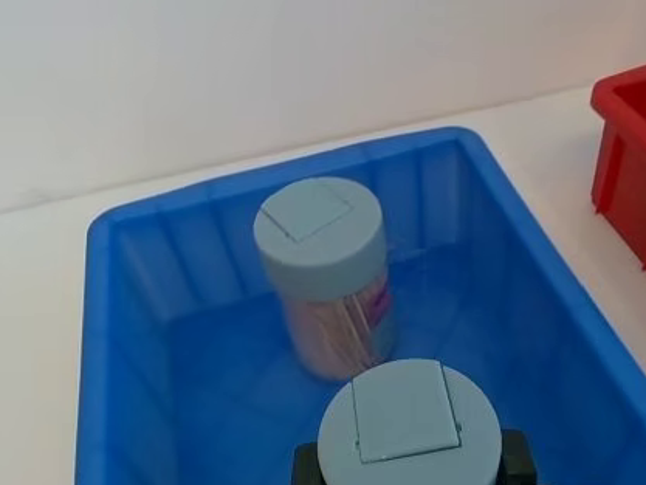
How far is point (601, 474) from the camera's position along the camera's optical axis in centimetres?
20.3

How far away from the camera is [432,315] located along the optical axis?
0.29 metres

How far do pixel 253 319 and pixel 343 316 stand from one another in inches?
3.07

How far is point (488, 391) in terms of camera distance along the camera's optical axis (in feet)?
0.85

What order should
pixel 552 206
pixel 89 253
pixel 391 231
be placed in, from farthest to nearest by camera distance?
pixel 552 206
pixel 391 231
pixel 89 253

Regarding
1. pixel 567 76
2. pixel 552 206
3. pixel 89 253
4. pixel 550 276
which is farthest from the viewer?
pixel 567 76

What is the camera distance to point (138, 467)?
0.21 metres

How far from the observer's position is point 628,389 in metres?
0.18

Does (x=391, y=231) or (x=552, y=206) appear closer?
(x=391, y=231)

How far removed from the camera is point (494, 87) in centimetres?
40.5

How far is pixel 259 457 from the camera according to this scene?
0.25m

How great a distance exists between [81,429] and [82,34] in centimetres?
22.2

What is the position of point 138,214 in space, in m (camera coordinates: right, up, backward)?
(-0.075, 0.011, -0.260)

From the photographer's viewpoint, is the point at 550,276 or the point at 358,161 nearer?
the point at 550,276

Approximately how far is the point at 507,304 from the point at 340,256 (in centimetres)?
9.1

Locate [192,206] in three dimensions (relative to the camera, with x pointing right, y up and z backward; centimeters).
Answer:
(-5.4, 1.5, -26.4)

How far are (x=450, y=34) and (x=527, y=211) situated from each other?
0.578ft

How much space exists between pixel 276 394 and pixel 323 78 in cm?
19.7

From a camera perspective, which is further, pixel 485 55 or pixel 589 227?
pixel 485 55

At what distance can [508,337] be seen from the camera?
267mm

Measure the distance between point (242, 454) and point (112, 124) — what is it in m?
0.21

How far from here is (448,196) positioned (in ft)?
0.97

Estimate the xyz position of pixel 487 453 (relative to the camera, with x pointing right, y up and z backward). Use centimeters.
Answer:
(4.5, -5.8, -16.3)
